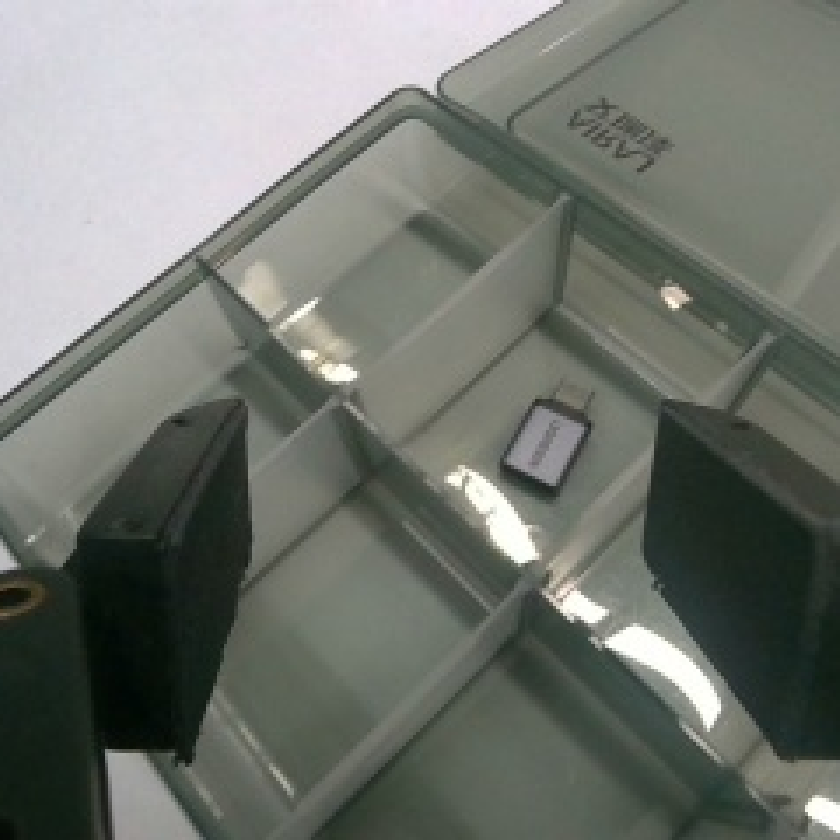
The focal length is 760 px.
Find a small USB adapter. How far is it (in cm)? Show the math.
Location: (547, 439)
Edge pixels: (522, 419), (578, 447)
Apparent size = sqrt((578 - 522)^2 + (447 - 419)^2) = 63 px
True size ≈ 1.4 cm
Distance from the camera = focal length * true size / apparent size = 760 * 1.4 / 63 = 16.9 cm
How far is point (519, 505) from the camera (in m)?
0.172
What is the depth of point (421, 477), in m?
0.144
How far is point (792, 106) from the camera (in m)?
0.207
